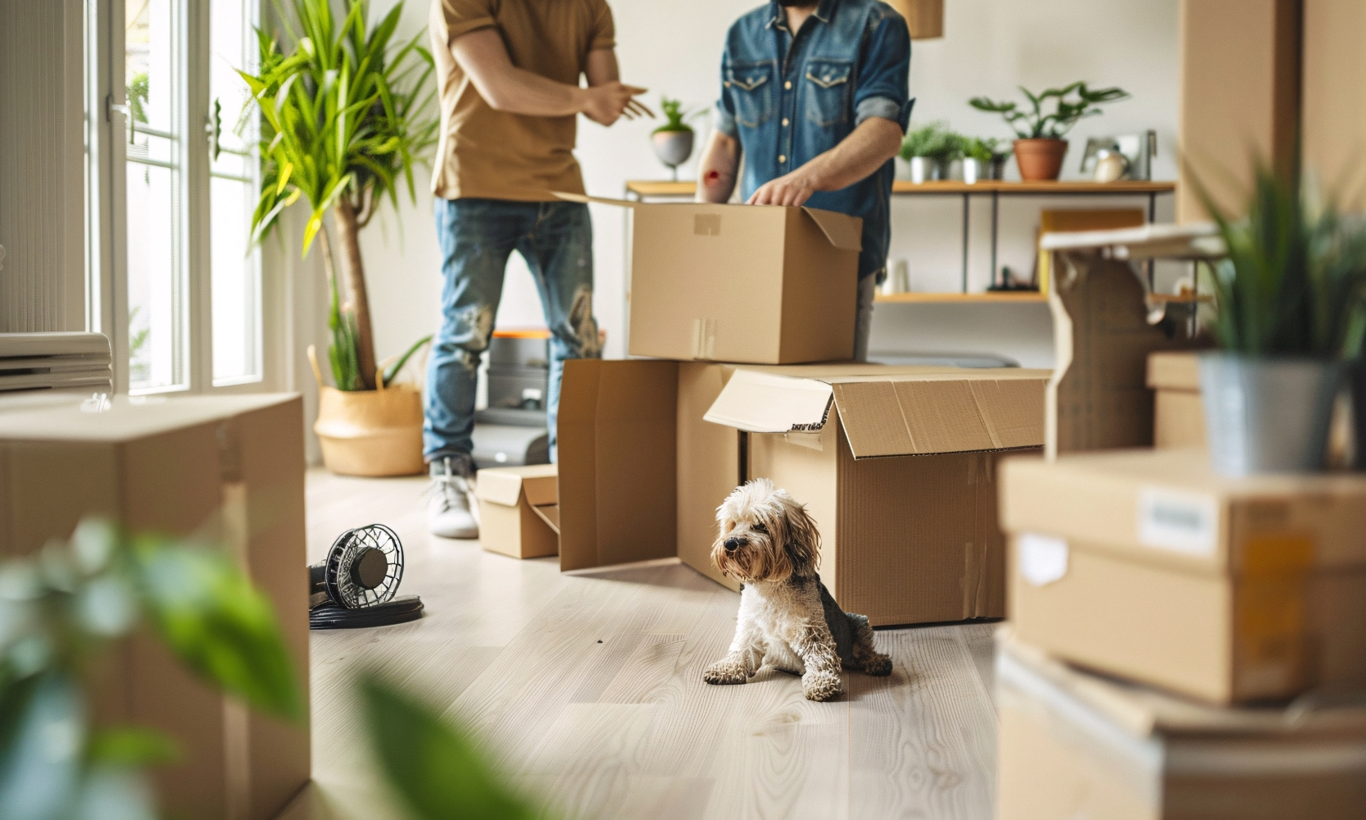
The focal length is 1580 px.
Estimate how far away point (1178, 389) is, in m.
2.17
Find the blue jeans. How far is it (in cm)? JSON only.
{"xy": [483, 294], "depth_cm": 384.6}
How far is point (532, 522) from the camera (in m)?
3.63
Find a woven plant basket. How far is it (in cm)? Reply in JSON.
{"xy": [369, 428], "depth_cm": 482.7}
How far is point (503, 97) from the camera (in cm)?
369.0
